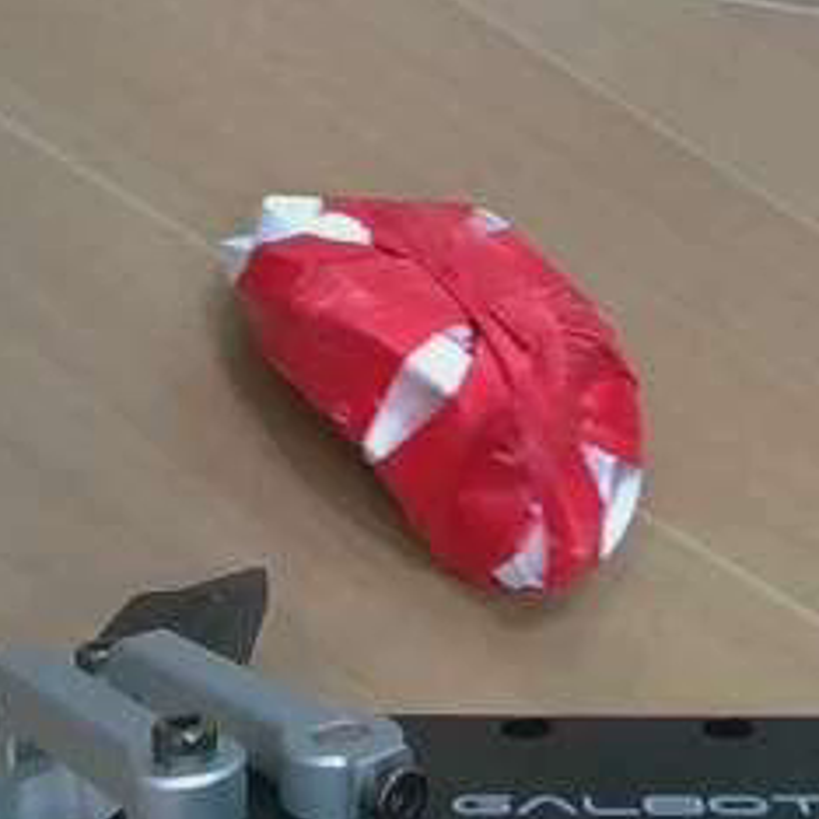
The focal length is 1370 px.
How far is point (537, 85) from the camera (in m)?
0.377
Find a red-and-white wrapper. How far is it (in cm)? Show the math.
Position in the image: (421, 323)
Edges: (317, 197), (613, 547)
Span in pixels = √((613 - 317)² + (547 - 197)²) = 458 px
Real span ≈ 8.6 cm
Distance from the camera = focal length × real span / span in pixels = 1370 × 8.6 / 458 = 25.7 cm
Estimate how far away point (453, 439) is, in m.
0.233
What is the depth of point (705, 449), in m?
0.308
